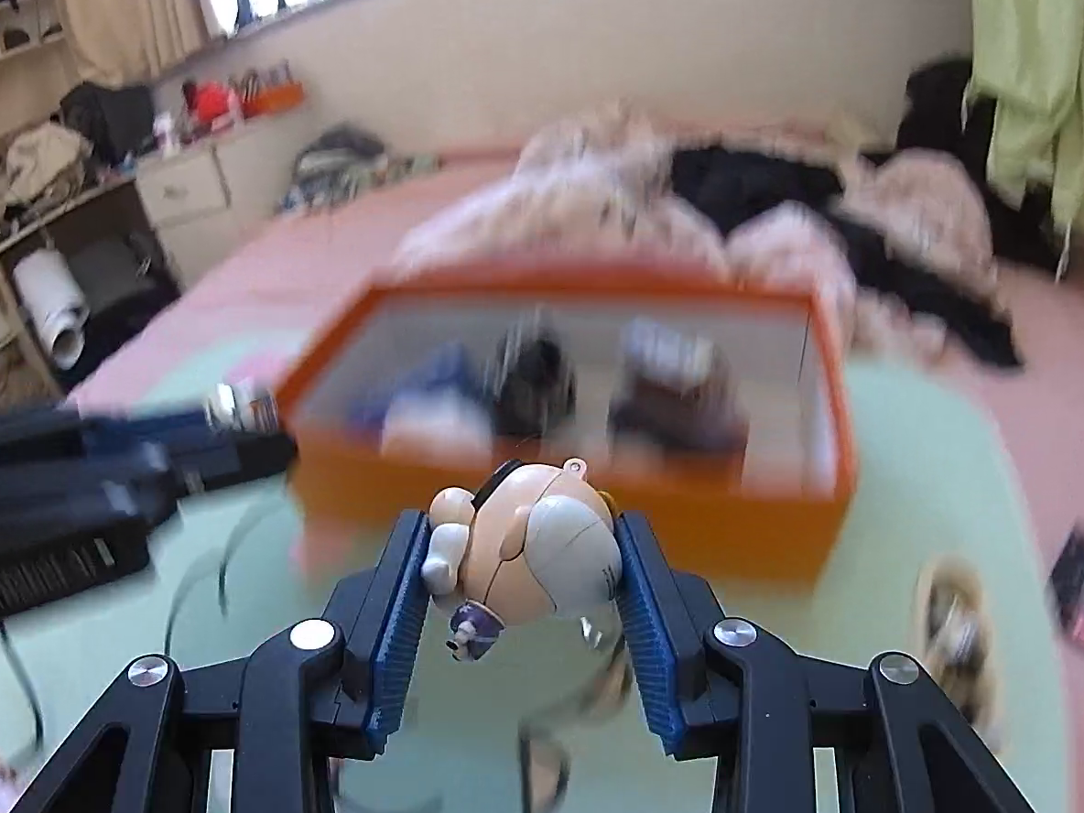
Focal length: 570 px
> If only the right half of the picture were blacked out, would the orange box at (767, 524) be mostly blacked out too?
Yes
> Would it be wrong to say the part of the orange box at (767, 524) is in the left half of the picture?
Yes
